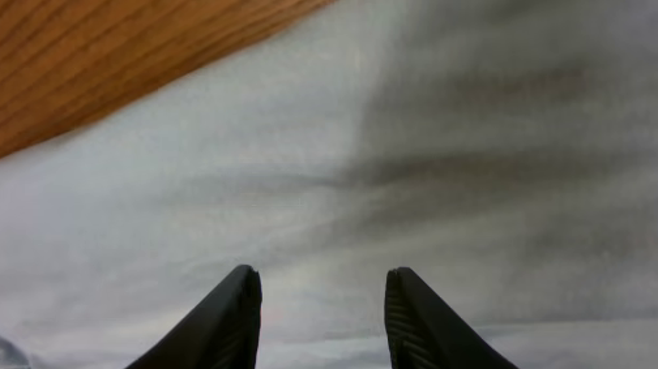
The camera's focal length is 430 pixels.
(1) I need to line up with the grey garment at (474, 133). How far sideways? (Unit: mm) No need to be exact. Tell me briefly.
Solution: It comes to 54 mm to the right.
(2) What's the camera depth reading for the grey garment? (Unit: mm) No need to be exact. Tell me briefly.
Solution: Depth: 149 mm.
